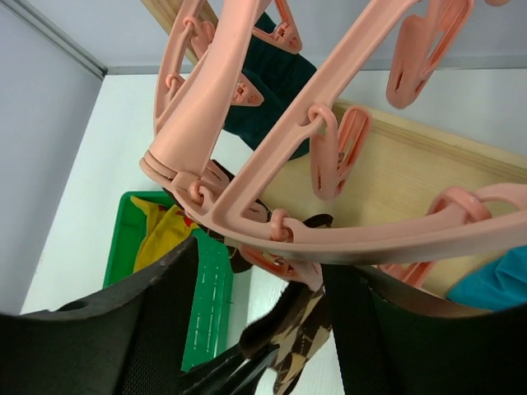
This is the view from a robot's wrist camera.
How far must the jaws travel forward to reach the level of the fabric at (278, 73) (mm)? Around 306 millimeters.
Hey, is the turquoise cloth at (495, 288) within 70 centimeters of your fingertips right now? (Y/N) Y.
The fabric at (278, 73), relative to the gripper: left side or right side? Right.
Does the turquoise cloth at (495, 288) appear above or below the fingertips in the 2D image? Below.
